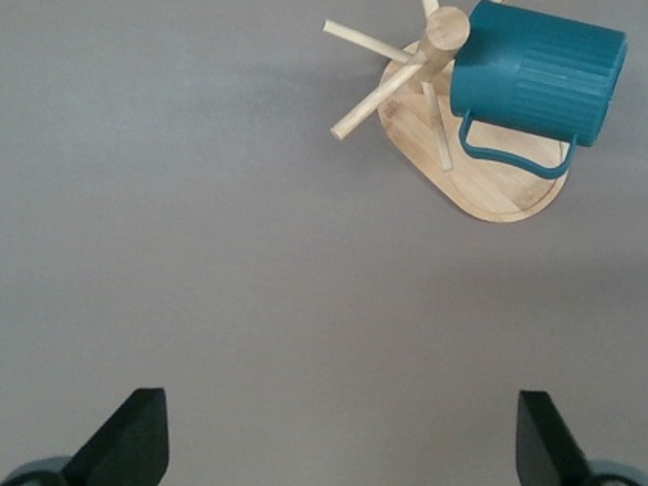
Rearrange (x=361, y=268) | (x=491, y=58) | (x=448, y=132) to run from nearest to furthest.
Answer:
(x=491, y=58)
(x=448, y=132)
(x=361, y=268)

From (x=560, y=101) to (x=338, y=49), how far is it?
0.996 ft

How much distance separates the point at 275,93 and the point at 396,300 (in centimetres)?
25.3

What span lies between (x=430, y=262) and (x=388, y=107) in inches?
6.63

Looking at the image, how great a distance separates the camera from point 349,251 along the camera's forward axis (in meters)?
0.634

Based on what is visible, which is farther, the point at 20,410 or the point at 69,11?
the point at 20,410

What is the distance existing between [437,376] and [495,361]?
6.5 cm

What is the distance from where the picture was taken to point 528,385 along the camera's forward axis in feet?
2.096

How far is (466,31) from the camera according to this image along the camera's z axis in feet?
1.028

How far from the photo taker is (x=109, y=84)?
2.066ft

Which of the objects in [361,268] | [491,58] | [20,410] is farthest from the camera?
[20,410]

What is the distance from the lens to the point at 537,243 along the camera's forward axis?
2.013 ft

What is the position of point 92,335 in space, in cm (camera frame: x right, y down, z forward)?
(-24.9, 9.9, 67.5)

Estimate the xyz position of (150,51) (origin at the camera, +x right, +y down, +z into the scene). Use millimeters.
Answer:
(-179, -200, 620)

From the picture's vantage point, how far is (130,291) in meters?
0.663

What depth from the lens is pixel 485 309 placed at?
0.630m

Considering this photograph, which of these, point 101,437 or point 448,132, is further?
point 448,132

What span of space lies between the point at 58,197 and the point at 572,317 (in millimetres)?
564

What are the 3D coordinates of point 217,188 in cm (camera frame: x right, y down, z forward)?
(-11.1, -5.8, 63.7)

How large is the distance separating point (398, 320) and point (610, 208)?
25.5 cm

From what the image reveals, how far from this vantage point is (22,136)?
2.121 feet

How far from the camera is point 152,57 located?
24.45 inches
